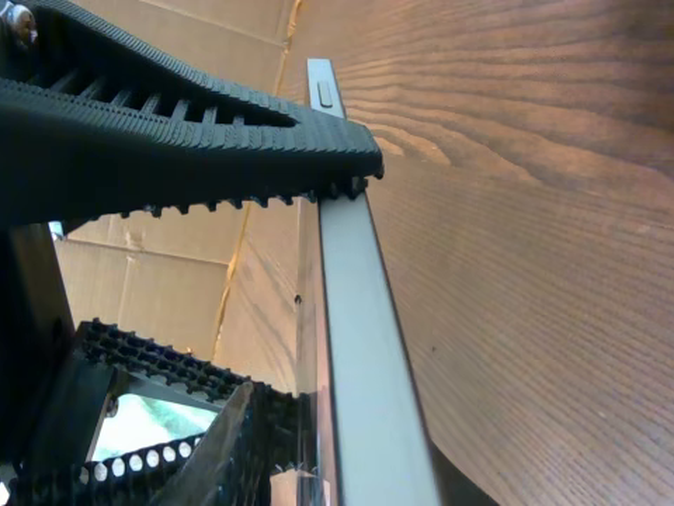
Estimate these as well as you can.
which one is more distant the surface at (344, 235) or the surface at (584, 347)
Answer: The surface at (584, 347)
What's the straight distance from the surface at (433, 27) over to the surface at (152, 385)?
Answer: Around 33.7 cm
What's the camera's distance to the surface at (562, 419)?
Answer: Around 20.4 cm
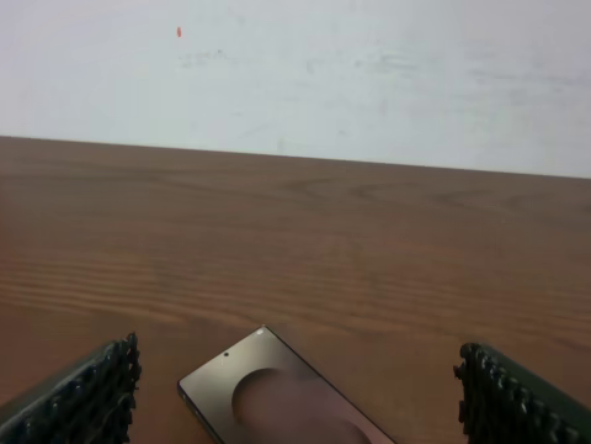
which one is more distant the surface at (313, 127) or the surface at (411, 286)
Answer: The surface at (313, 127)
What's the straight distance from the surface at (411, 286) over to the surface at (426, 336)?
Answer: Around 6.1 cm
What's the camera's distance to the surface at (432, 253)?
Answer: Around 41.8 cm
